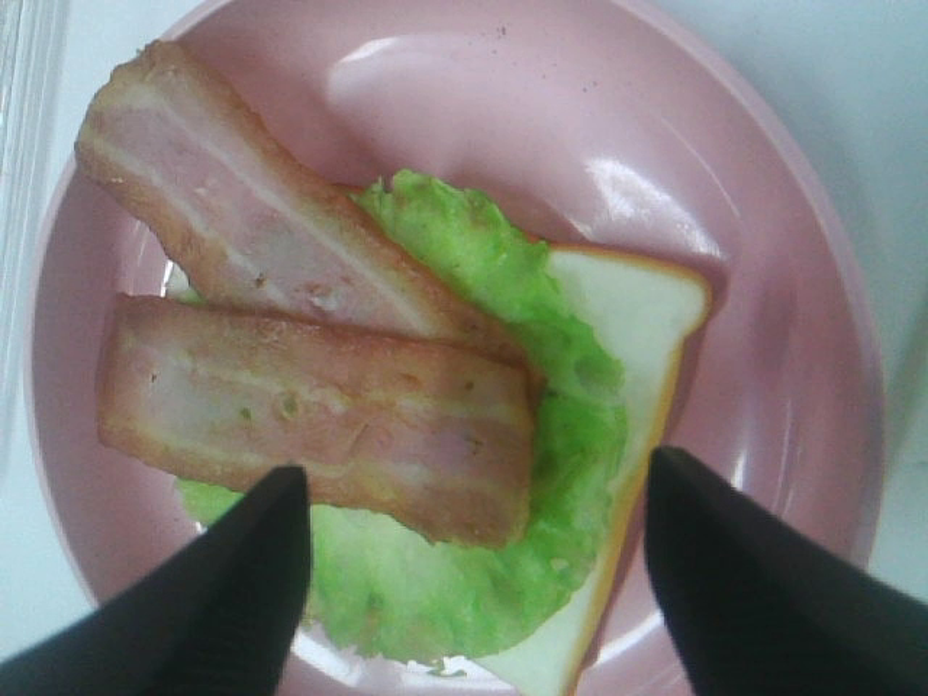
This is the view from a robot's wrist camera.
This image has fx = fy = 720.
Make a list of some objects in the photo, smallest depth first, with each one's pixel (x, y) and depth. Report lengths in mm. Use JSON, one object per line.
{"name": "white bread slice", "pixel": [643, 311], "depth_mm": 153}
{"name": "bacon slice", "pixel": [434, 437], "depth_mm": 163}
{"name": "pink plate", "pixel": [602, 122], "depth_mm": 164}
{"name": "bacon slice", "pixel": [248, 225], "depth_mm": 171}
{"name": "green lettuce leaf", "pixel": [377, 586], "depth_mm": 177}
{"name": "clear plastic container", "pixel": [31, 31], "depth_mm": 222}

